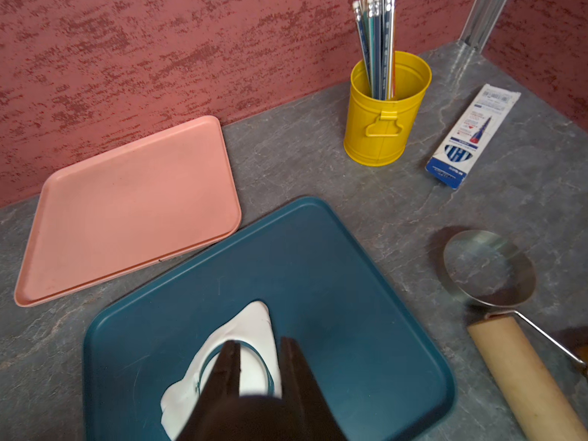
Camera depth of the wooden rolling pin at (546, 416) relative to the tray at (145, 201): closer.
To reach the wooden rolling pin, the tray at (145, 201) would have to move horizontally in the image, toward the right.
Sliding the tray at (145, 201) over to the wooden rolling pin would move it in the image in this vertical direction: down.
